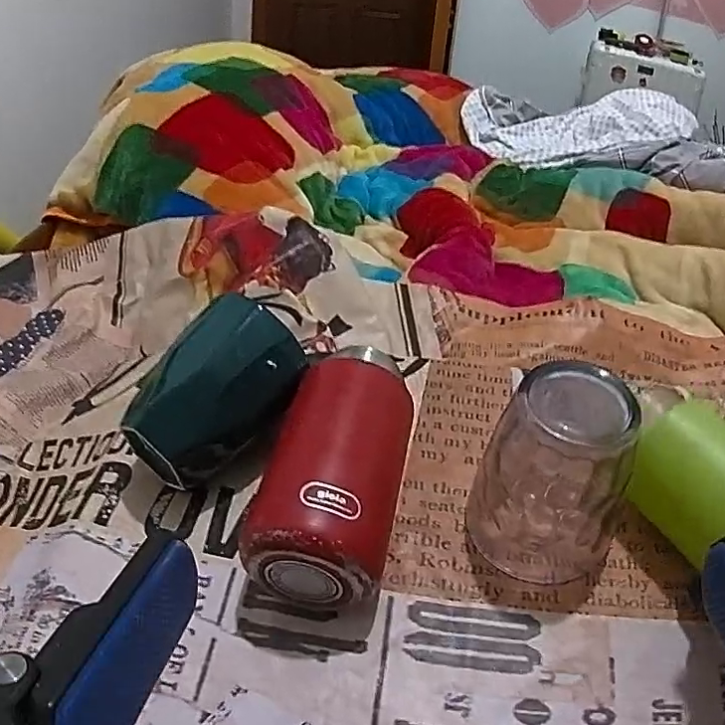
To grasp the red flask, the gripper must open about 2.2in.
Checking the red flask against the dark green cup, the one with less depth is the red flask.
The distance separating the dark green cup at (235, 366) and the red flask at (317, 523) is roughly 3.9in.
